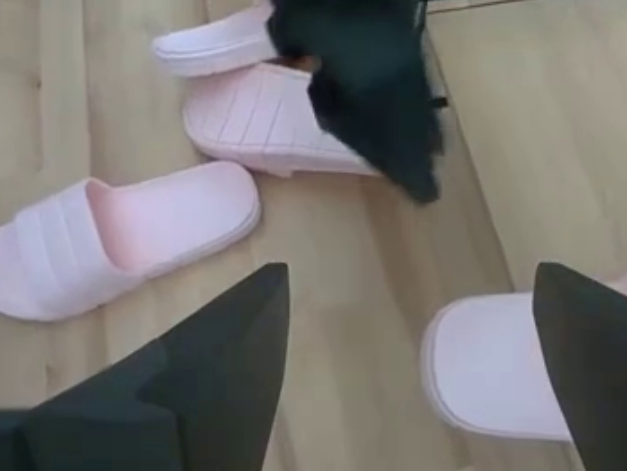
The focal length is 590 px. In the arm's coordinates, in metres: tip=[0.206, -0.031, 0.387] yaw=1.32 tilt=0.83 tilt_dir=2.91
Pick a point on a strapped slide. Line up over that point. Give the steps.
Strapped slide: pixel (101, 238)
Where the gripper would land: (386, 434)
Error right in the image ≈ -0.235 m
Error up in the image ≈ 0.144 m
Image right, in the arm's axes = (cos(yaw), sin(yaw)) = (cos(1.32), sin(1.32)) = (0.248, 0.969)
Image up, in the arm's axes = (-sin(yaw), cos(yaw)) = (-0.969, 0.248)
Move = error right · image right + error up · image up = -0.235 · (0.248, 0.969) + 0.144 · (-0.969, 0.248) = (-0.198, -0.192) m
Target = tip + move = (0.206, -0.031) + (-0.198, -0.192) = (0.008, -0.223) m
Length of the move = √((-0.198)² + (-0.192)²) = 0.276 m
Lined up before the move (within 0.02 m)? 0.276 ≥ 0.02, so no
